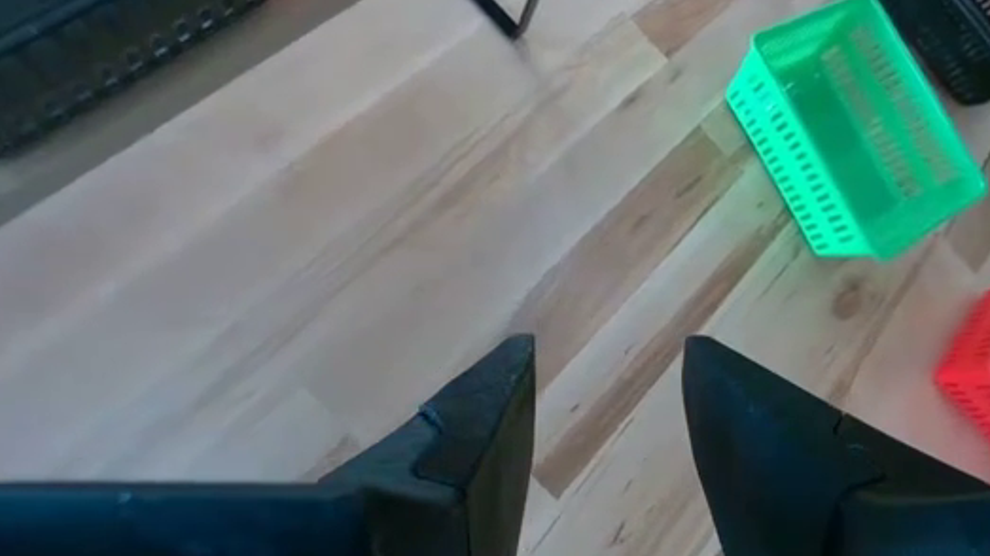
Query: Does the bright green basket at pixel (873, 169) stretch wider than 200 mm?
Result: nope
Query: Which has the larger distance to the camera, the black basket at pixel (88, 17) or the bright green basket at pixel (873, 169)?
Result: the bright green basket
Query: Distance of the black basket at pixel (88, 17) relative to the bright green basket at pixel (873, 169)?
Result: They're about 45.4 cm apart.
